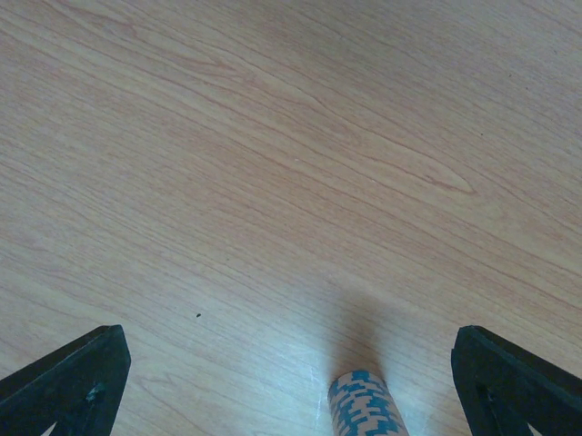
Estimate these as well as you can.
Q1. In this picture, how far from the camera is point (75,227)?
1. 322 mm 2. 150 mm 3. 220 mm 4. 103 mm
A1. 3. 220 mm

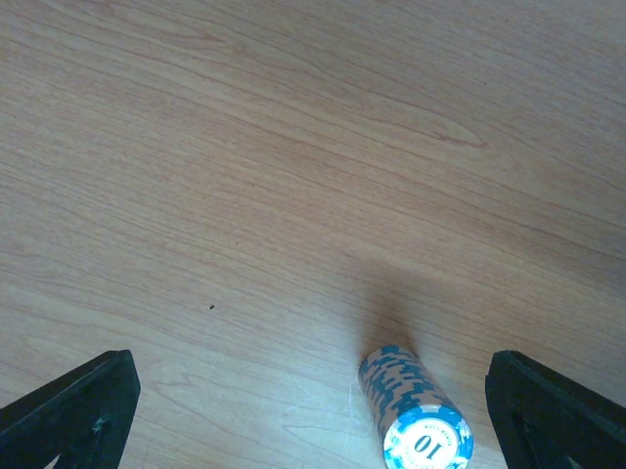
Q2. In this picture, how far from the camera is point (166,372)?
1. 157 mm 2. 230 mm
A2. 2. 230 mm

